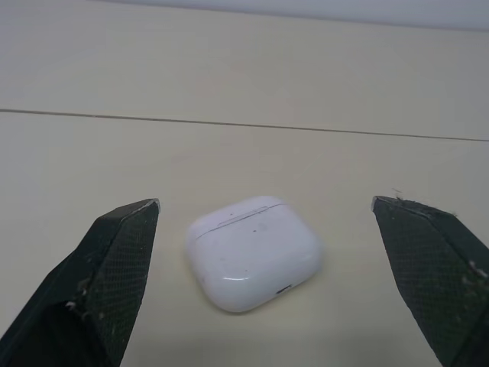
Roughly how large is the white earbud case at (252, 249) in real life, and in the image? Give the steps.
Actual size ~ 5.8 cm
Edges: (196, 278), (305, 224)
Size in pixels = sqrt((305 - 196)**2 + (278 - 224)**2) = 122 px
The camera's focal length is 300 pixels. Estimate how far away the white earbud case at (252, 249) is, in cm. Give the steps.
Distance = focal length * actual size / size in pixels = 300 * 5.8 / 122 = 14.3 cm
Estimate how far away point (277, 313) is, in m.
0.129
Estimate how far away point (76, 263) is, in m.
0.062
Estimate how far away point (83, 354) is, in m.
0.059
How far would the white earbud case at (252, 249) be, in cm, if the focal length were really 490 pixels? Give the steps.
Distance = focal length * actual size / size in pixels = 490 * 5.8 / 122 = 23.3 cm
